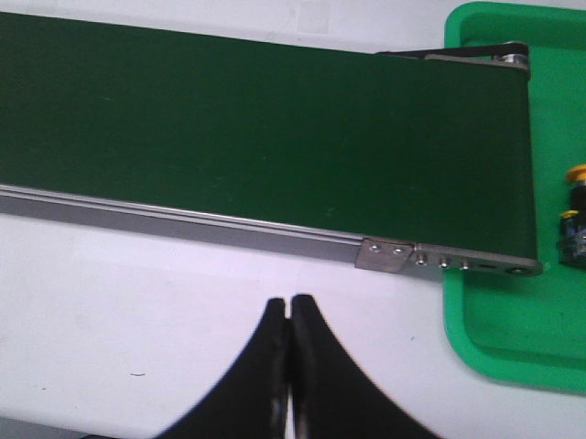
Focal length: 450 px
What's the straight-line gap from fingertip to the bright green tray at <517, 329>?
A: 0.16 metres B: 0.28 metres
-> B
